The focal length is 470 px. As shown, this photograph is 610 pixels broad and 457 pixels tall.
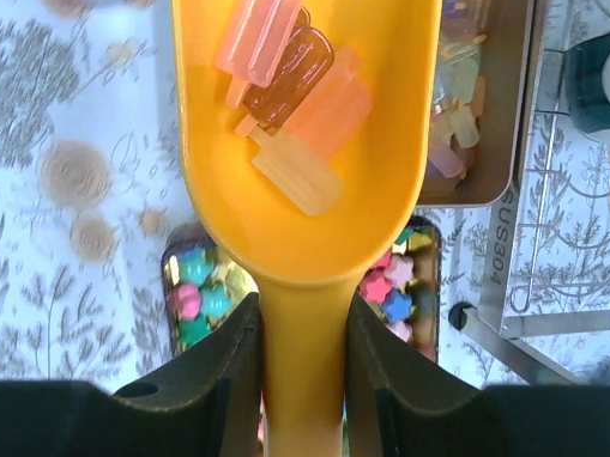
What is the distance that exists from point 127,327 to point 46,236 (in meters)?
0.08

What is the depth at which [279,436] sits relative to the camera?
0.12 metres

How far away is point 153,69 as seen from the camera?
289 millimetres

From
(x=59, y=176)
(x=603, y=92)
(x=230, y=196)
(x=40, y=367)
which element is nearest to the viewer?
(x=230, y=196)

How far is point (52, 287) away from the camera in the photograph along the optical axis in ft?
0.99

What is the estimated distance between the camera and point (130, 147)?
0.29 m

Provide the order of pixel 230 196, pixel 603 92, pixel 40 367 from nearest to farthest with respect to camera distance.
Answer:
pixel 230 196, pixel 603 92, pixel 40 367

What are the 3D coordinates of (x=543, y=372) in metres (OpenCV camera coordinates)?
(0.143, 0.087, 0.277)

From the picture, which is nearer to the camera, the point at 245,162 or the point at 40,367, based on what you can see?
the point at 245,162

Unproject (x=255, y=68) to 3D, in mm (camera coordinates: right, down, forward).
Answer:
(-12, -38, 114)

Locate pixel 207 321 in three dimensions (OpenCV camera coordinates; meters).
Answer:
(-0.065, 0.062, 0.313)

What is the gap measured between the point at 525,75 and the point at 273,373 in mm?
245

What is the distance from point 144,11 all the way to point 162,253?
148 millimetres

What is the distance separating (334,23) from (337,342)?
81mm

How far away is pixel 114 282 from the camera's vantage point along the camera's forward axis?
311mm

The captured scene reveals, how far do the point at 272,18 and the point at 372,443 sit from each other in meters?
0.10

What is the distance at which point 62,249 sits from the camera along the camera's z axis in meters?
0.30

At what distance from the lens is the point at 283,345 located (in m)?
0.12

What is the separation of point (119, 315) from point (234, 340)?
0.799ft

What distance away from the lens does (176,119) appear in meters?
0.30

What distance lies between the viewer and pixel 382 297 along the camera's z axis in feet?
1.09

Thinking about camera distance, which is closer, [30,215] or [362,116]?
[362,116]
